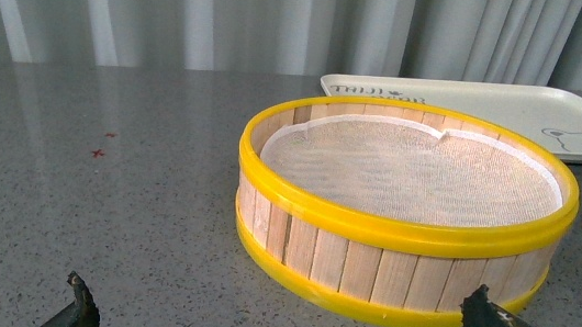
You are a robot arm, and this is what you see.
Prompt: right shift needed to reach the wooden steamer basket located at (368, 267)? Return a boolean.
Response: True

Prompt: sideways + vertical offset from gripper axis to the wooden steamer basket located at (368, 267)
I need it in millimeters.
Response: It's 58 millimeters right and 64 millimeters down.

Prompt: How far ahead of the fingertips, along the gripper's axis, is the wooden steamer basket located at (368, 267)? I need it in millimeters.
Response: Estimated 104 millimeters.

